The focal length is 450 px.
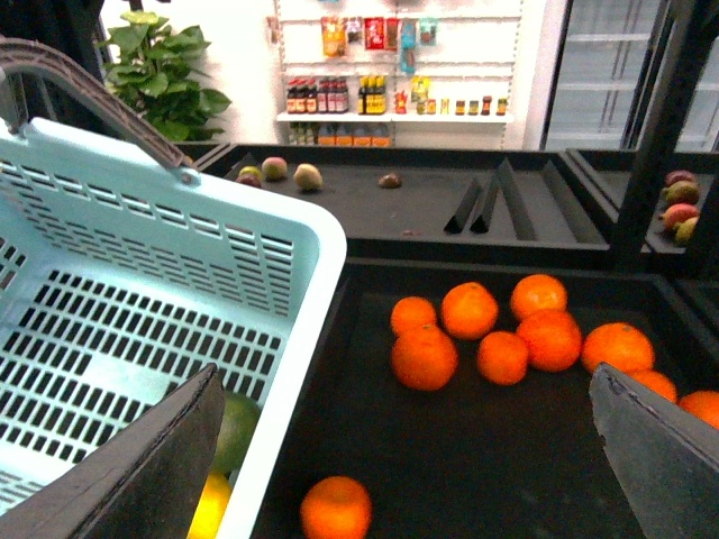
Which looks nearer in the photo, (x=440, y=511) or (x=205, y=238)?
(x=205, y=238)

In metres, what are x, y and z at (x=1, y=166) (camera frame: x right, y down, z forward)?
(-0.285, -0.086, 0.353)

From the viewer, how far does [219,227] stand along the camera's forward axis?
0.349 metres

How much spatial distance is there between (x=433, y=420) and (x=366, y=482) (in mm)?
137

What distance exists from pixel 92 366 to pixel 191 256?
6.50 inches

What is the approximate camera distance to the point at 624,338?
0.657 m

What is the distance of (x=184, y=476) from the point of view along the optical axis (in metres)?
0.083

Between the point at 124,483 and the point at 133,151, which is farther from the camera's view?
the point at 133,151

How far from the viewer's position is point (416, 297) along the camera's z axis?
79.6cm

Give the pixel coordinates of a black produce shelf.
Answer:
(449, 450)

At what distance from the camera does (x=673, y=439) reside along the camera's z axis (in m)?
0.076

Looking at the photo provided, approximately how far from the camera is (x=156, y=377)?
441 mm

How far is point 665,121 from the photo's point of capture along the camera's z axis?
0.704 m

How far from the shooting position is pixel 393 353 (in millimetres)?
674

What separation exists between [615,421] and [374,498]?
0.495 m

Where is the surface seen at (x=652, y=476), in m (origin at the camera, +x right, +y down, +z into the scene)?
(0.054, 0.037, 0.082)

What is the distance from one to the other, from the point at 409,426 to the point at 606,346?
0.319 metres

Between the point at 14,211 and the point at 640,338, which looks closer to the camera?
the point at 14,211
